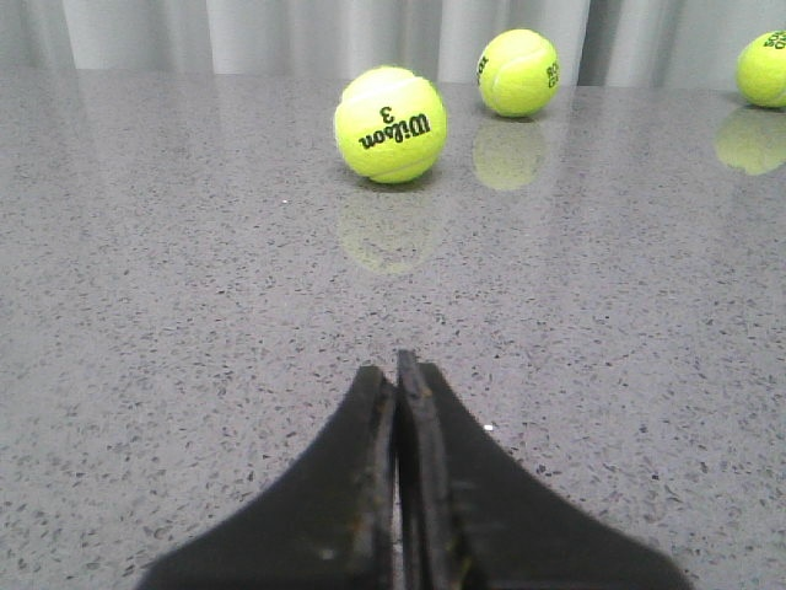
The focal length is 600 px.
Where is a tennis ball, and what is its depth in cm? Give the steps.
Pixel: (389, 123)
Endpoints: (368, 177), (413, 73)
Apparent span = √((413 - 368)² + (177 - 73)²) = 113 px
True span ≈ 6.6 cm
Depth = focal length × true span / apparent span = 600 × 6.6 / 113 = 35.0 cm
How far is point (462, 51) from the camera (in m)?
0.618
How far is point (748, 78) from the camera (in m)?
0.542
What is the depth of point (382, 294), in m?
0.265
